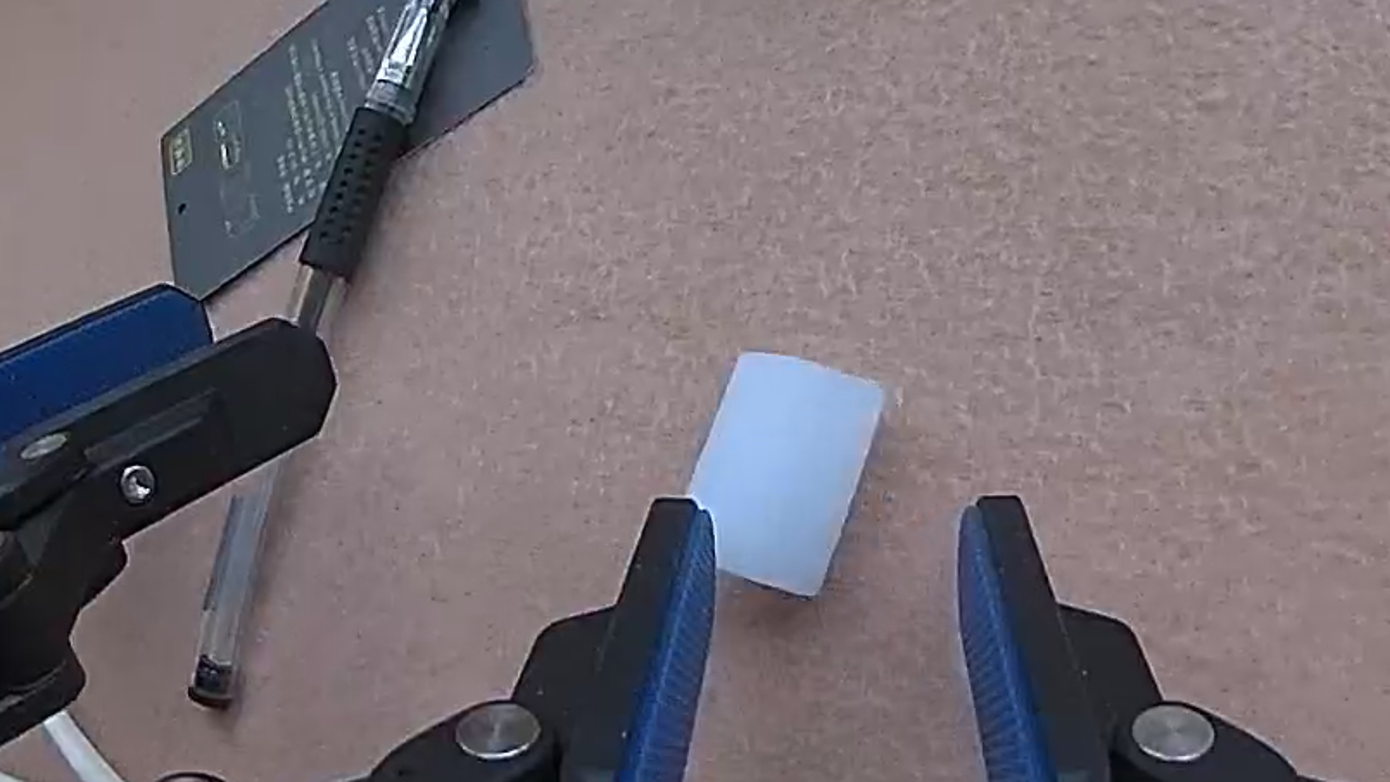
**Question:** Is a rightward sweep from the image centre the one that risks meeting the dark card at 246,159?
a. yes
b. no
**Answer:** b. no

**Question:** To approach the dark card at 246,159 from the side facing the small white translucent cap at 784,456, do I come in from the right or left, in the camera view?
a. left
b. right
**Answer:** b. right

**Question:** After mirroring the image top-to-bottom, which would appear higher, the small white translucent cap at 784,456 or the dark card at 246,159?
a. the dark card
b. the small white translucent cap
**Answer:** b. the small white translucent cap

